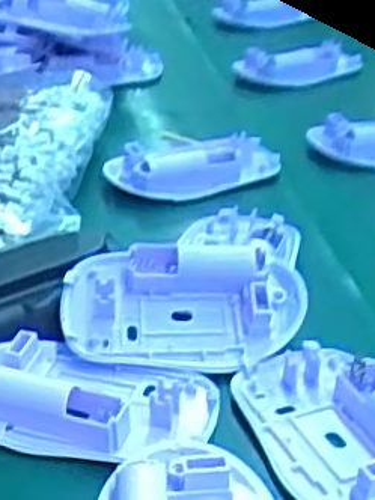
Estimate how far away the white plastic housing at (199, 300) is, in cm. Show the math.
Endpoints: (59, 304), (308, 304)
Physical size: about 10.0 cm
Size in the image = 308 - 59 = 249 px
Focal length: about 900 px
Depth = focal length * physical size / size in the image = 900 * 10.0 / 249 = 36.1 cm
